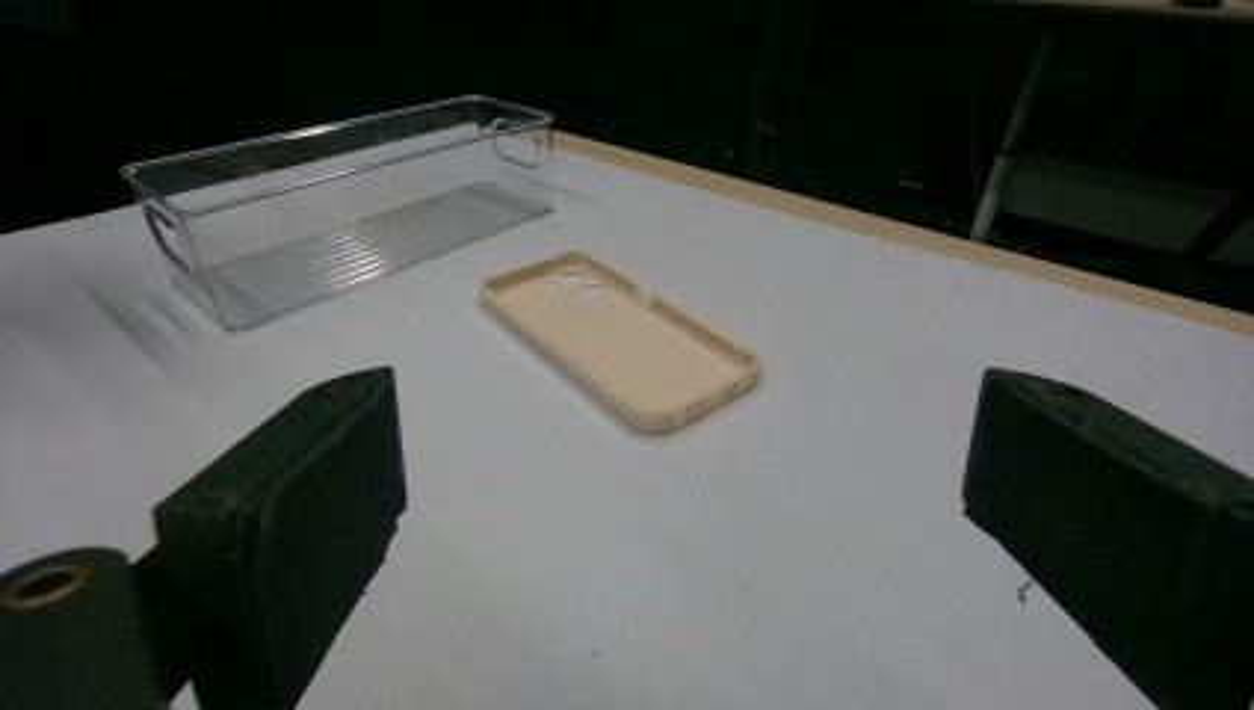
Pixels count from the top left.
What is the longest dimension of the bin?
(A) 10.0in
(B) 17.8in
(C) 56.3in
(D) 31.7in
A

